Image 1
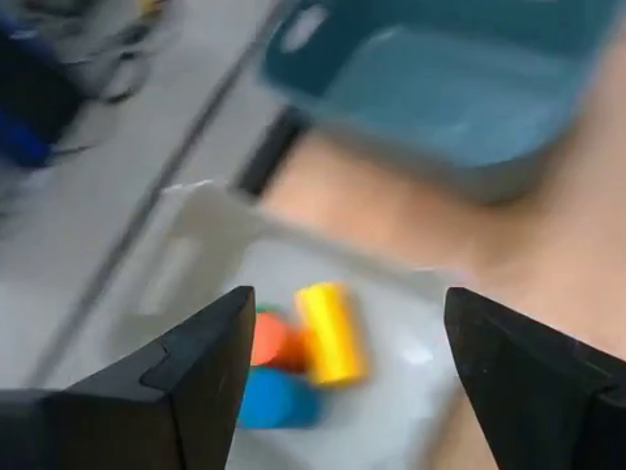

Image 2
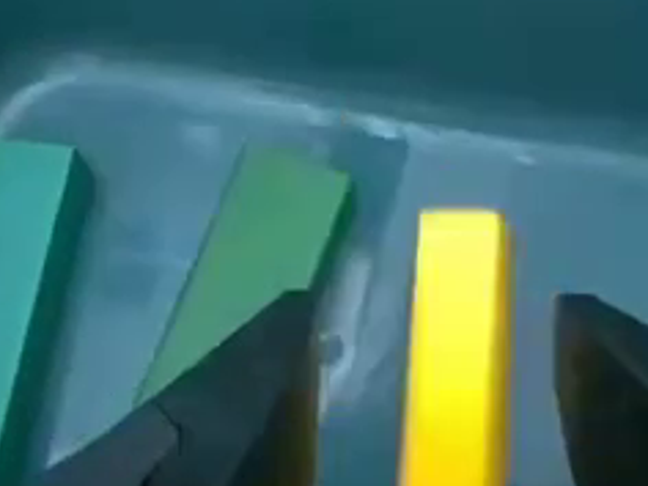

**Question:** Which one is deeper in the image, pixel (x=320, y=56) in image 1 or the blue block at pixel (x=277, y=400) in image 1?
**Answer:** Pixel (x=320, y=56) in image 1

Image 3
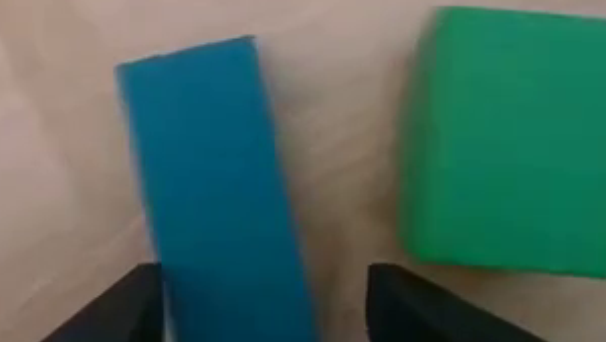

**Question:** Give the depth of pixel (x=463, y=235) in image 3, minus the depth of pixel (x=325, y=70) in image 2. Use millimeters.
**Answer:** -89 millimeters

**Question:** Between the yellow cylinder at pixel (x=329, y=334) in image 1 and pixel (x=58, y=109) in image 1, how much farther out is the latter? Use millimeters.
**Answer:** 1808 millimeters

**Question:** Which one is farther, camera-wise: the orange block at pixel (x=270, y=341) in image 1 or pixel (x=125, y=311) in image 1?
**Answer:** Pixel (x=125, y=311) in image 1

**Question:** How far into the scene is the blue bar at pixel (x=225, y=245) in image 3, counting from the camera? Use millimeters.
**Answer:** 106 millimeters

